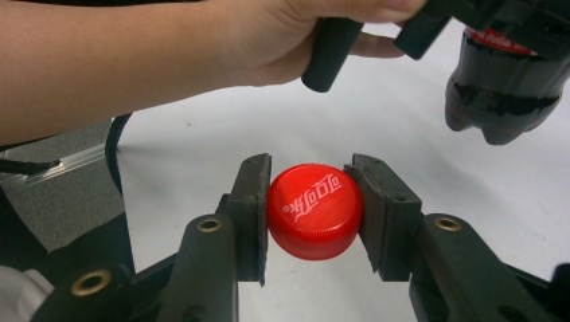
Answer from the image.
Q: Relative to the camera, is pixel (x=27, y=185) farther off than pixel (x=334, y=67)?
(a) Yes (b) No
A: (a) Yes
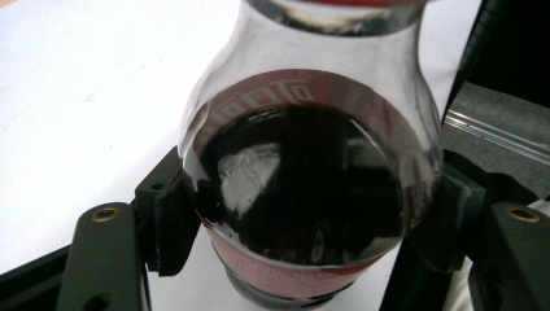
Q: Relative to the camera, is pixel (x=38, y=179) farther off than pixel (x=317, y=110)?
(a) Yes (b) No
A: (a) Yes
